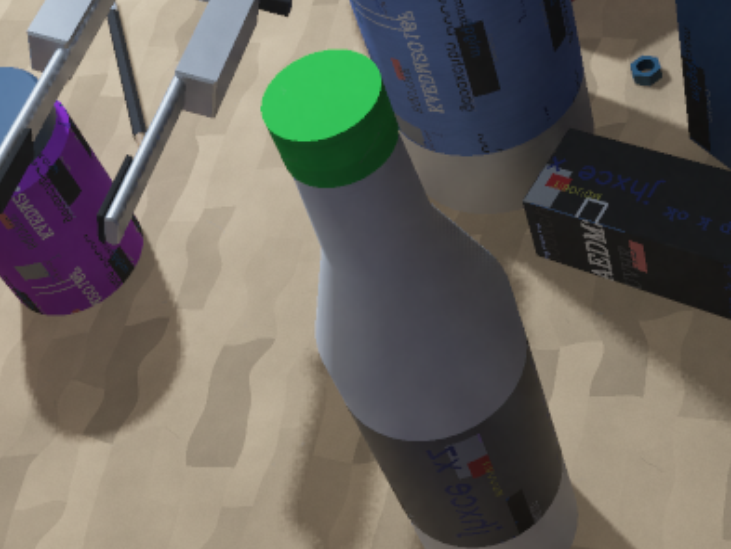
Operator: Is the bottle located at [423, 335] out past 60 centimeters from the camera? Return a boolean.
Robot: false
Operator: What's the camera depth reading for the pencil located at [127, 75], in centimetres? Roughly is fine.
Robot: 68 centimeters
Operator: Need depth of the jar located at [45, 203] from the camera. Use centimetres. Roughly is fine.
Robot: 54 centimeters
Operator: Depth to pixel [279, 466], please. Use centimetres. Roughly is fine.
Robot: 51 centimeters
Operator: What is the depth value of pixel [534, 54], in centimetres? Roughly is fine.
Robot: 50 centimeters
